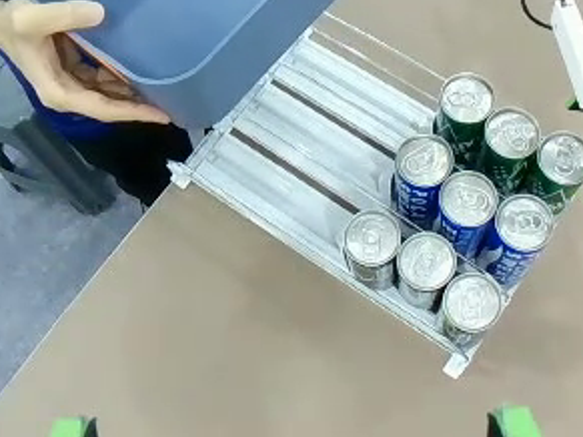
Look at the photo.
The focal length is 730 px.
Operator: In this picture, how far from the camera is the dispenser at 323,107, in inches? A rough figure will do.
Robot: 32 inches.
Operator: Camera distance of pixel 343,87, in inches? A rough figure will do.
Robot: 32 inches.
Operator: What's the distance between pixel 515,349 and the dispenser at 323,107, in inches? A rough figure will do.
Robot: 13 inches.
